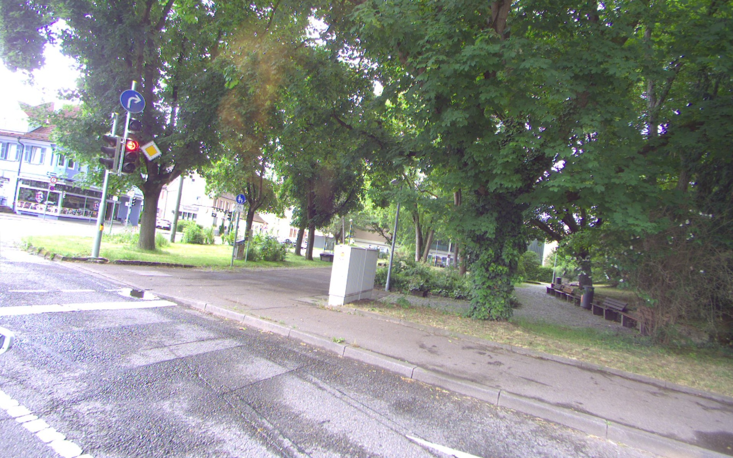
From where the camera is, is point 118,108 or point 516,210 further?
point 118,108

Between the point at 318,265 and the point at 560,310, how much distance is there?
46.6ft

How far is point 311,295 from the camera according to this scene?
1041cm

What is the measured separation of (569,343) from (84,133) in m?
16.2

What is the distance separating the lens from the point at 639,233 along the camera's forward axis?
19.3 feet

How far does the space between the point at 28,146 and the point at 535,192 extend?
47.4 metres

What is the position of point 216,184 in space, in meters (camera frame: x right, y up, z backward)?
(-10.84, 3.74, -26.90)

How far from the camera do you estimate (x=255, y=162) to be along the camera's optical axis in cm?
1294

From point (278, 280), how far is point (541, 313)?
31.1ft

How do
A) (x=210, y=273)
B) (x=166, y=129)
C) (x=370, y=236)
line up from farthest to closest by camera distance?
1. (x=370, y=236)
2. (x=166, y=129)
3. (x=210, y=273)

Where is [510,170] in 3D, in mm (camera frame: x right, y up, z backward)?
(2339, 1097, -6195)

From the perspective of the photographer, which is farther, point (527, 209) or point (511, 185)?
point (527, 209)

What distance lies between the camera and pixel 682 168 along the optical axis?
696 cm

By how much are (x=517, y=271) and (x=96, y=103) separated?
17490 mm

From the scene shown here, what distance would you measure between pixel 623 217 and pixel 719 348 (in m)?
5.40

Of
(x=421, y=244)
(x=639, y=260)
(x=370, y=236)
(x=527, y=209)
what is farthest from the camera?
(x=370, y=236)

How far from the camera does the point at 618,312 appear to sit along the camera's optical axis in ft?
47.7

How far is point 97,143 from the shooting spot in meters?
13.9

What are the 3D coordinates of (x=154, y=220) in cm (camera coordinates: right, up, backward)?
(-888, 76, -1565)

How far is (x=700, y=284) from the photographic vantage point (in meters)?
6.83

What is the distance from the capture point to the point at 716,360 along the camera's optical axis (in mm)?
7554

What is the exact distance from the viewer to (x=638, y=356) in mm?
6890

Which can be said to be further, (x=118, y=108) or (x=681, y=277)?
(x=118, y=108)
